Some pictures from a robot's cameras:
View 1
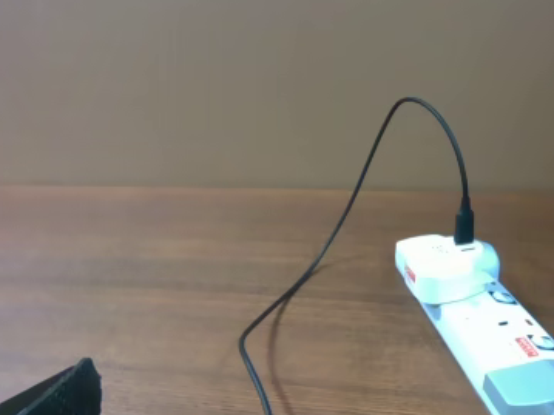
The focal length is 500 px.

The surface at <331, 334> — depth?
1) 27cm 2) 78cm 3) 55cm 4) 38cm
4)
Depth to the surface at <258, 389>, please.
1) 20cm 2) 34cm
2)
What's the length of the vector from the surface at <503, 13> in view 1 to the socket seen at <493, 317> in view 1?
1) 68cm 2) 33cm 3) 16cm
2)
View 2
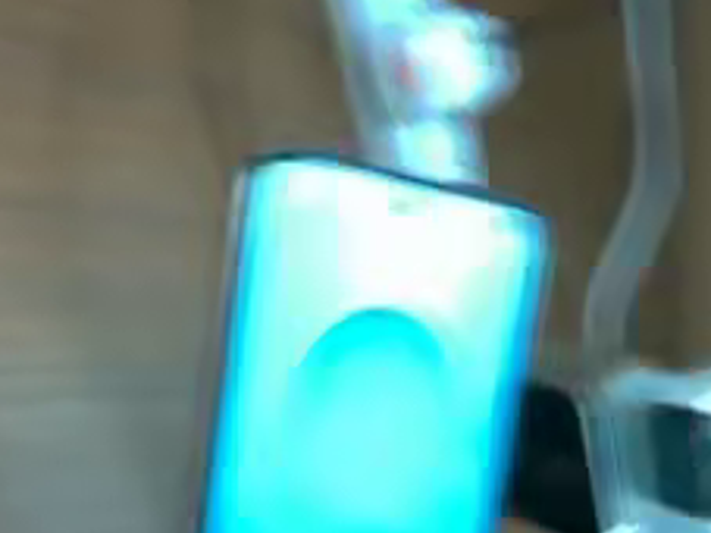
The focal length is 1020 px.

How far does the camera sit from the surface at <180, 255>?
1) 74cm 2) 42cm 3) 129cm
2)
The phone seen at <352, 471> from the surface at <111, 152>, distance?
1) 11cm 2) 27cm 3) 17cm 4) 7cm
2)
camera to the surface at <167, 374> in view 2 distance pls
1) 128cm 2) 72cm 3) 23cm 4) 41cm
4)
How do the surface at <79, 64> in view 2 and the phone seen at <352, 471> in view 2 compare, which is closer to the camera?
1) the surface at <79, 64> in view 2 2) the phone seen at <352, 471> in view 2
2)
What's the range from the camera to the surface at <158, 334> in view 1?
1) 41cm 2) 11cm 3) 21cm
1)
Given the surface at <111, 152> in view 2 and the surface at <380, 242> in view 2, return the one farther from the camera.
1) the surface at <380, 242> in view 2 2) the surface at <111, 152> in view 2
2)
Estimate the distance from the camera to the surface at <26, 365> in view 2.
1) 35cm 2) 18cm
1)
